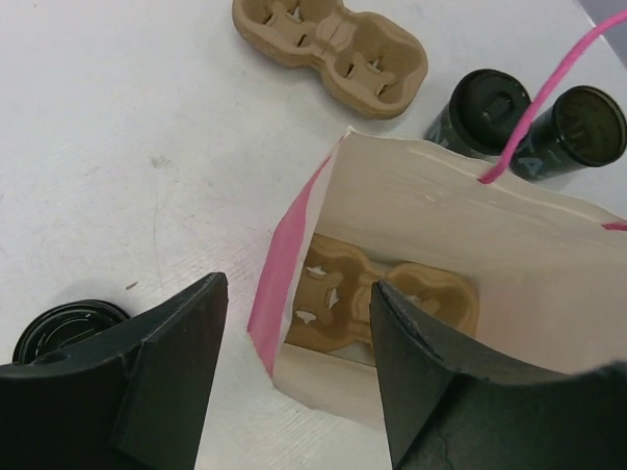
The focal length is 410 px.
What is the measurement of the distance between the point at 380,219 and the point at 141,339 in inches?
9.18

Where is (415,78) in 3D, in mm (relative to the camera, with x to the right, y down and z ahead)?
(109, -168, 439)

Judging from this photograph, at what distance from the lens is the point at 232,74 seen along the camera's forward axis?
457 millimetres

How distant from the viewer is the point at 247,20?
41.0cm

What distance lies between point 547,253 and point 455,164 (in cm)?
13.2

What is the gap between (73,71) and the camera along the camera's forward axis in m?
0.420

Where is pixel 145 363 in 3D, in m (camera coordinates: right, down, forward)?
(-0.033, 0.025, 0.079)

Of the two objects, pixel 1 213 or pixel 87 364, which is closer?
pixel 87 364

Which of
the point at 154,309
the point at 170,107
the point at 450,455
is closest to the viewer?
the point at 450,455

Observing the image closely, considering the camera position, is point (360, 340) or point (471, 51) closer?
point (360, 340)

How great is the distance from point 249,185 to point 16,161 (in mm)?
226

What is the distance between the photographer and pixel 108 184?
0.407 metres

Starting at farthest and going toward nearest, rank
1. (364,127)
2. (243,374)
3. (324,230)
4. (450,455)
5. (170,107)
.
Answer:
(364,127) → (170,107) → (243,374) → (324,230) → (450,455)

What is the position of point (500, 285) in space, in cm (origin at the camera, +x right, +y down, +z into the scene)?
(17.1, 4.6, 37.3)

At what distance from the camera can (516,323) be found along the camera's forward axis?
0.342 metres

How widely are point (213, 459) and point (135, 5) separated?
18.96 inches

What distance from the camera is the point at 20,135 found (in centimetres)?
39.7

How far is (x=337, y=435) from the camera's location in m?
0.410

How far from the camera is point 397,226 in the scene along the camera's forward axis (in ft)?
1.003

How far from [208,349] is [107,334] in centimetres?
4.0

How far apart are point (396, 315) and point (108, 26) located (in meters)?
0.480

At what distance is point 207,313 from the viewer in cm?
12.3

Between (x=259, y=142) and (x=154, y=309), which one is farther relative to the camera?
(x=259, y=142)
